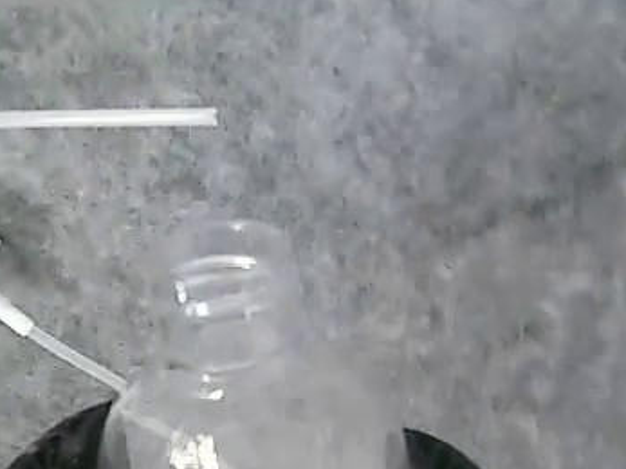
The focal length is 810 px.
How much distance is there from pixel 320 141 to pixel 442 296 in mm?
48

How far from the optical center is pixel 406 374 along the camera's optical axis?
8.01 inches

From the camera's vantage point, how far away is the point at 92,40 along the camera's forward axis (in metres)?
0.18

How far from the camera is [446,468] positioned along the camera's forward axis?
0.386 ft

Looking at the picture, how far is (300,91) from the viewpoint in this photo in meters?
0.18

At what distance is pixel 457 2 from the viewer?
0.17m

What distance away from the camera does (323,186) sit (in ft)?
0.61

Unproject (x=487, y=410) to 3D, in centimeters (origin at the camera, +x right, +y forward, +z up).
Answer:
(4.5, 20.6, -4.5)

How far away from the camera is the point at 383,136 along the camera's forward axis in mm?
181

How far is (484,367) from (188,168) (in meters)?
0.09

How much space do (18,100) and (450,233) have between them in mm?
101

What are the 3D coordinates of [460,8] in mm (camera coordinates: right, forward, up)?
(30, 172, 45)

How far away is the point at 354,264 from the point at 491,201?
34mm

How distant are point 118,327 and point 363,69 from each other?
87 millimetres

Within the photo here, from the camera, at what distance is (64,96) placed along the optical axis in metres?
0.18

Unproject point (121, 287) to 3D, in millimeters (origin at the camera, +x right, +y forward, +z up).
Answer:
(-47, 197, -13)

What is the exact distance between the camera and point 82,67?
179 millimetres

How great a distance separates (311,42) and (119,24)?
4.1 cm
